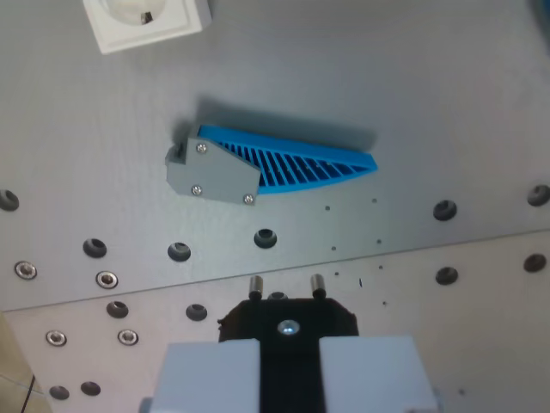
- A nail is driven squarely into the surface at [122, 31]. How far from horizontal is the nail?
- approximately 83°
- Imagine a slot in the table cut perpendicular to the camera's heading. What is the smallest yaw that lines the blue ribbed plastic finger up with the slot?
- approximately 10°
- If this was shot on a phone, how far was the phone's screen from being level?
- approximately 27°
